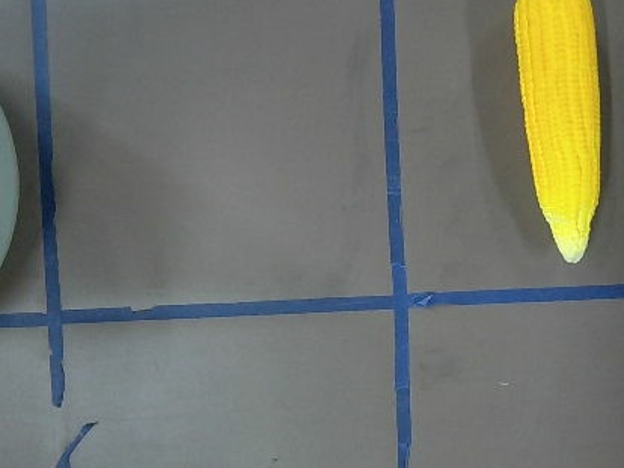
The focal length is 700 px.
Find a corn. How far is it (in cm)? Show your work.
Location: (553, 9)
Edge pixels: (525, 121), (599, 113)
Size in the image = sqrt((599 - 525)^2 + (121 - 113)^2) = 74 px
Physical size ≈ 4.6 cm
Depth = focal length * physical size / size in the image = 700 * 4.6 / 74 = 43.5 cm
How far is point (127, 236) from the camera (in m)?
0.490
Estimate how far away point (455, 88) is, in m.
0.487
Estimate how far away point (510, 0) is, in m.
0.484
